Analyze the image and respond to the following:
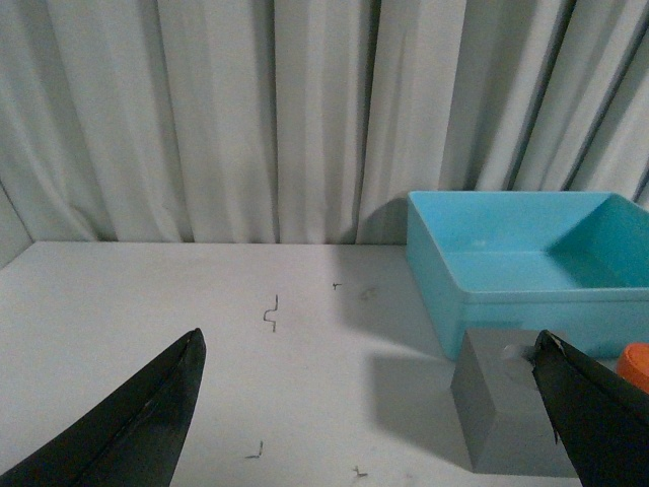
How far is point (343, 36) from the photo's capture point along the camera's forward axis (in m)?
0.466

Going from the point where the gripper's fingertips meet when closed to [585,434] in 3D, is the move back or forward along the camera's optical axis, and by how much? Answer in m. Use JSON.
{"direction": "back", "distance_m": 0.019}

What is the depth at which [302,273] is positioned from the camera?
1.885ft

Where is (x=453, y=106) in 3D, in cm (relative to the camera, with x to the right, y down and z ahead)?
(17.1, -18.9, 53.0)

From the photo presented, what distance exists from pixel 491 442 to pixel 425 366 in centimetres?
12.7

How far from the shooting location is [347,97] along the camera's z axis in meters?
0.508

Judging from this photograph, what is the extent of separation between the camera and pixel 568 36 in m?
0.485

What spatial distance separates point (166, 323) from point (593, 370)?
0.475 m

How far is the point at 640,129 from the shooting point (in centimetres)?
53.6

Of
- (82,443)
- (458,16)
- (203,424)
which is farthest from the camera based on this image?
(458,16)

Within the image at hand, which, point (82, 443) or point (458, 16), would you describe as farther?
point (458, 16)

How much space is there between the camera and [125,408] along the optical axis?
7.2 cm

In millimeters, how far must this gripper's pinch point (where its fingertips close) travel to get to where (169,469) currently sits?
51

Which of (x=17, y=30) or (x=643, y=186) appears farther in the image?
(x=643, y=186)

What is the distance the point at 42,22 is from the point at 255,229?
0.361 m

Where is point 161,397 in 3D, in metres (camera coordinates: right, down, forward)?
(-0.031, 0.029, 0.078)

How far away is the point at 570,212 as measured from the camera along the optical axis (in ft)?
1.954

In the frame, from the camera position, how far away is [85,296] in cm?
52.5

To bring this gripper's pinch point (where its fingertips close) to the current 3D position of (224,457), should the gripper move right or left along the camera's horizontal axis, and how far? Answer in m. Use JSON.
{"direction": "left", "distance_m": 0.094}

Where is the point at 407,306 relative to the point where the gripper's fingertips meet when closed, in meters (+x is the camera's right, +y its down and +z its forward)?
(0.097, 0.052, 0.414)

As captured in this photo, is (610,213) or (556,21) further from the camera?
(610,213)

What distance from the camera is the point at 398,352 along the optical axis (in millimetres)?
448

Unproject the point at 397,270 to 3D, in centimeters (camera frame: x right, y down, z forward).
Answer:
(10.5, 3.0, 58.4)

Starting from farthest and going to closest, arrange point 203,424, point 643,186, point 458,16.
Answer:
point 643,186
point 458,16
point 203,424

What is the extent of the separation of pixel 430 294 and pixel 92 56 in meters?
0.489

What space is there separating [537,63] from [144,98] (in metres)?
0.493

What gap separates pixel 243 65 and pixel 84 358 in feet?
1.249
